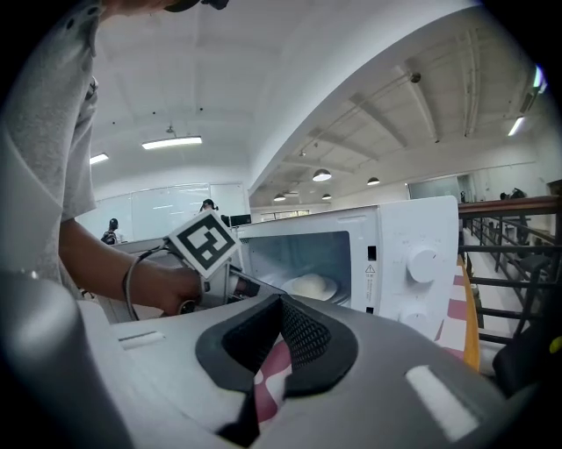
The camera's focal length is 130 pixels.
The distance from the camera to the spot at pixel (365,187) is 4.68 metres.
The range from the camera to the spot at pixel (216,182) is 3.41 metres.
The depth of the spot at pixel (232,328) is 0.06 metres.
Measured from the camera, the closer of the spot at pixel (265,258) and the spot at pixel (369,180) is the spot at pixel (265,258).
The distance between the lens and the spot at pixel (344,310) is 0.07 metres.
The range from the camera to the spot at pixel (388,163) is 3.73 metres.
